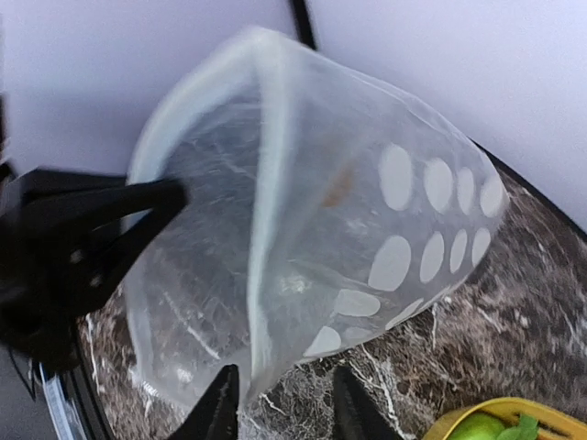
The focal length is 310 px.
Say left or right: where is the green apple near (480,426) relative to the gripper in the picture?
right
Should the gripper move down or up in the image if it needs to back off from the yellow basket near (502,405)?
up
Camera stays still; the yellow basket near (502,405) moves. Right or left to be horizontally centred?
left
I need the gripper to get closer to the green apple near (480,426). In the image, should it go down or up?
down
